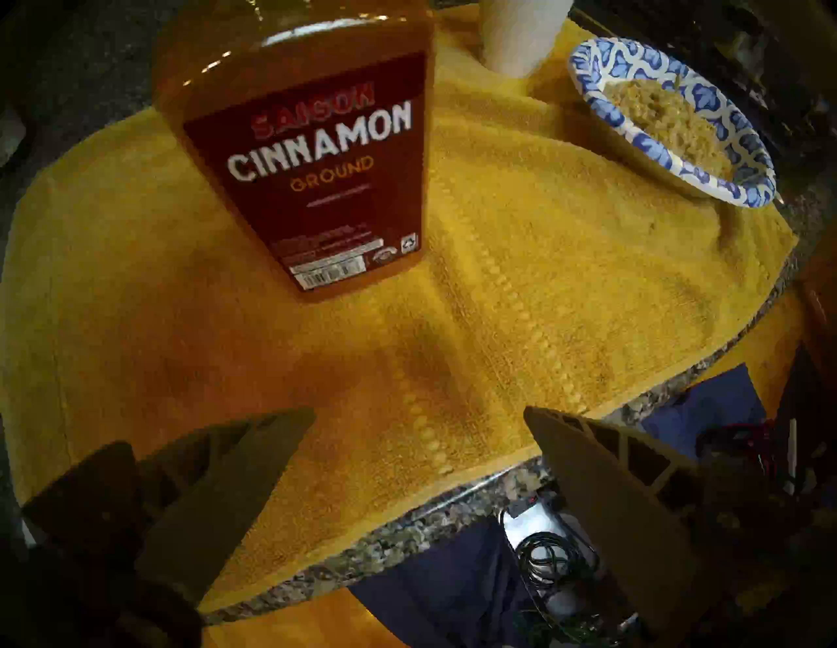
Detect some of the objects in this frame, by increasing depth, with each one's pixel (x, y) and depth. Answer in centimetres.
1. cinnamon bottle: [308, 119], 7.5 cm
2. yellow towel: [137, 310], 16.5 cm
3. white cup: [517, 35], 20.6 cm
4. coiled black cable: [548, 562], 76.9 cm
5. dark blue cloth: [467, 590], 80.1 cm
6. dark blue cloth: [730, 397], 97.7 cm

